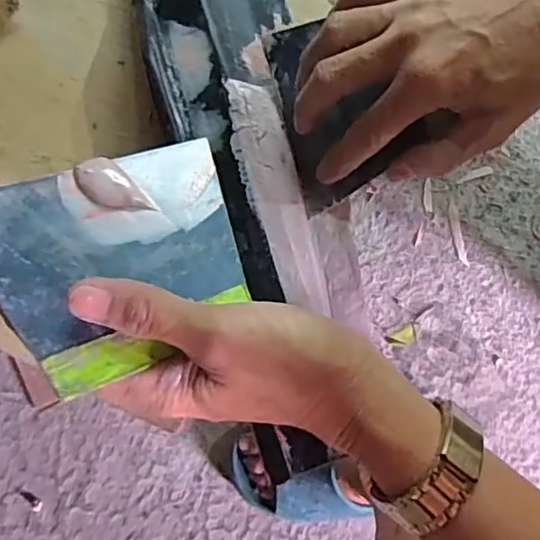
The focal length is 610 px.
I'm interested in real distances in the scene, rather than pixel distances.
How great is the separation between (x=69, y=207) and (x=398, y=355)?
0.552 metres

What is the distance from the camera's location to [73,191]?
0.914ft

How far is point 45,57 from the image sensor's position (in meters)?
0.408

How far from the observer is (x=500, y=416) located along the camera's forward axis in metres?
0.720

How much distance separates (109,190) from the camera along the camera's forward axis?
280mm

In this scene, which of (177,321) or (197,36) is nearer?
(177,321)

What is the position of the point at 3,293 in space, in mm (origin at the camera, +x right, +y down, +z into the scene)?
(-101, 8, 252)

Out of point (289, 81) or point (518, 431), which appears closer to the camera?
point (289, 81)

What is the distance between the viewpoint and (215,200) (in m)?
0.289

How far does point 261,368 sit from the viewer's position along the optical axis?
0.234m

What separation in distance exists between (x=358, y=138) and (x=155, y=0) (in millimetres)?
173

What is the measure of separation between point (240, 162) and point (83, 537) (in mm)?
607

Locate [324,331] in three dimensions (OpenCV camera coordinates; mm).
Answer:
(23, 24, 243)

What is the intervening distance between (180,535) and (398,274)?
406mm

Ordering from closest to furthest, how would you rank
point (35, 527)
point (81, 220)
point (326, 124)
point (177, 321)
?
point (177, 321) < point (81, 220) < point (326, 124) < point (35, 527)

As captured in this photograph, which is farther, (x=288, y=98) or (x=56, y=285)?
(x=288, y=98)

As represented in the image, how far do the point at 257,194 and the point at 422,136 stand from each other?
0.324ft

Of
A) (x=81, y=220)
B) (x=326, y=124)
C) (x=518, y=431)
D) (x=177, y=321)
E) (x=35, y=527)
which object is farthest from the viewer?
(x=35, y=527)

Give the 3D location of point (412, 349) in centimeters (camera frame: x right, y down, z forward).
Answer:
(18.1, 9.8, 74.9)

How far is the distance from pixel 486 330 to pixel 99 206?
58.5cm

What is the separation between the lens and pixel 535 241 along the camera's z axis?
29.07 inches

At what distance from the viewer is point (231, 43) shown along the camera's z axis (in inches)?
14.66

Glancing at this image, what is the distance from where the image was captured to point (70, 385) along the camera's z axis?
0.783 ft
